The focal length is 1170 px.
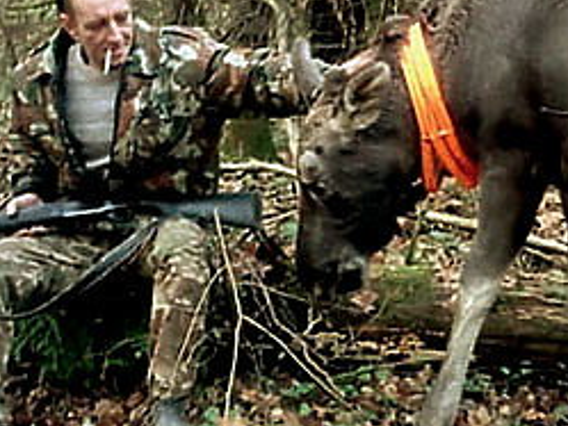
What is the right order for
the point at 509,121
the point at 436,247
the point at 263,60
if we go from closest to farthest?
the point at 509,121 → the point at 263,60 → the point at 436,247

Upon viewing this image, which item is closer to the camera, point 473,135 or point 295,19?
point 473,135

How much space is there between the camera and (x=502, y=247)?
16.6 ft

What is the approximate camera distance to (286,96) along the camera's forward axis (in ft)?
18.6

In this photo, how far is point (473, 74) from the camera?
4881 millimetres

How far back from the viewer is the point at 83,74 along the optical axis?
592 centimetres

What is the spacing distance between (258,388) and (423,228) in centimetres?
168

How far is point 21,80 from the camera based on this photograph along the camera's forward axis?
5972 mm

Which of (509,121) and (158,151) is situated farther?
(158,151)

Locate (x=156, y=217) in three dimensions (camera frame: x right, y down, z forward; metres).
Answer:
(-0.64, 0.02, 6.00)

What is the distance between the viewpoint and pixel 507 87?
15.7ft

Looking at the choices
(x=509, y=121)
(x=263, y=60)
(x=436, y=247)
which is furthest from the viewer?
(x=436, y=247)

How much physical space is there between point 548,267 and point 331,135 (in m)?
2.07

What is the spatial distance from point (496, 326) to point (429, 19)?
1.66 metres

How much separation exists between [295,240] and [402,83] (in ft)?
4.49

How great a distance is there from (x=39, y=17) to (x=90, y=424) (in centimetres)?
500

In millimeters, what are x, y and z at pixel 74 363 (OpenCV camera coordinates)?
(-1072, 769, 6209)

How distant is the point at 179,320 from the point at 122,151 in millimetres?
903

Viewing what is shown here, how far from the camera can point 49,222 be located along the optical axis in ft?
19.6

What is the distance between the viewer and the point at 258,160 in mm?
8072

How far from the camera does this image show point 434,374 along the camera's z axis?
19.7 feet

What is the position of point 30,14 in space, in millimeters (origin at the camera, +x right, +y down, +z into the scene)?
(-2125, -1678, 9992)

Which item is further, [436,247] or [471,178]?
[436,247]
